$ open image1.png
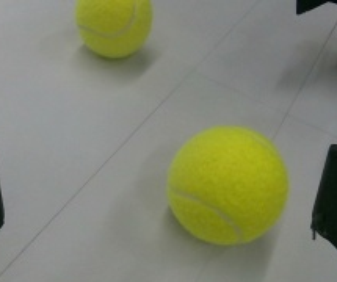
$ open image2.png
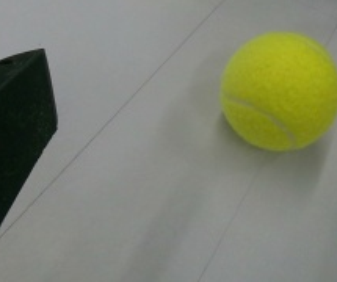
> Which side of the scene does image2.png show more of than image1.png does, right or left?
left
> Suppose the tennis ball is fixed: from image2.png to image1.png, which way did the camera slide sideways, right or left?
right
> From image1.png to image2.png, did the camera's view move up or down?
down
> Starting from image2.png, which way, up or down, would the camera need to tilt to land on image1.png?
up
